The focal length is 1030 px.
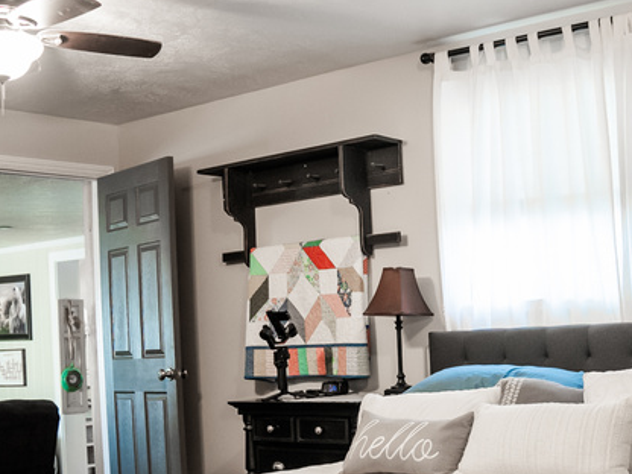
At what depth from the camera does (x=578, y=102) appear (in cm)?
453

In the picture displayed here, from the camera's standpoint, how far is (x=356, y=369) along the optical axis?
5.34 m

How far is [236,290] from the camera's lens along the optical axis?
6.15m

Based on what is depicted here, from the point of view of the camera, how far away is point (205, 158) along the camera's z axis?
20.9 feet

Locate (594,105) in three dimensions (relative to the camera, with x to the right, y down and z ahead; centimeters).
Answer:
(122, -58, 448)

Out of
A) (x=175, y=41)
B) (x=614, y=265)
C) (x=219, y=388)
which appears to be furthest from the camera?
(x=219, y=388)

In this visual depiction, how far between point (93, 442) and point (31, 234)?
80.7 inches

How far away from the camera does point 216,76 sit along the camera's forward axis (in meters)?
5.81

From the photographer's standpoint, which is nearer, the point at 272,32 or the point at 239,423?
the point at 272,32

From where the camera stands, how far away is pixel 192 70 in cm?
567

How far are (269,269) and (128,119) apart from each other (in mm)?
1616

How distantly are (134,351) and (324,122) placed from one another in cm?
179

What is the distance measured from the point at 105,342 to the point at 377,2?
303cm

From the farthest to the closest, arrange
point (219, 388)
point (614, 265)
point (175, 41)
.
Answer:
point (219, 388) > point (175, 41) > point (614, 265)

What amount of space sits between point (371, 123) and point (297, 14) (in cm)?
92

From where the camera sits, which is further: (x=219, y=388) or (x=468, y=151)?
(x=219, y=388)

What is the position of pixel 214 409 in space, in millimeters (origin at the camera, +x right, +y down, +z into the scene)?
(-587, 1021, 6202)

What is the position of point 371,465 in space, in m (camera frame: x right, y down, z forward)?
(0.18, 0.77, 3.47)

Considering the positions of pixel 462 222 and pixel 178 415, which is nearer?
pixel 462 222

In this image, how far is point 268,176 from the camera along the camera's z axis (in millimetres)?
5959

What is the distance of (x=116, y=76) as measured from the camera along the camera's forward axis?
228 inches

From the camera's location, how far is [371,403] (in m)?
3.92

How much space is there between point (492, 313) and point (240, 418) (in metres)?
1.86
